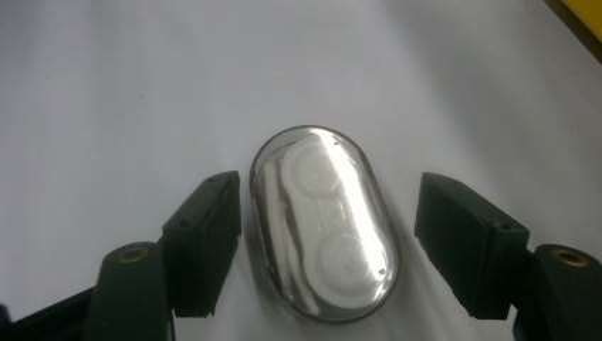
How long is the glossy case at 323,225? Reply in plain English. Measured along its longest side, the glossy case at 323,225 is about 63mm.
Estimate the camera's range to the glossy case at 323,225. Reply in plain English. The distance from the camera to the glossy case at 323,225 is 94mm.
Is the glossy case at 323,225 more than 70mm wide, edge to edge? True or false? False
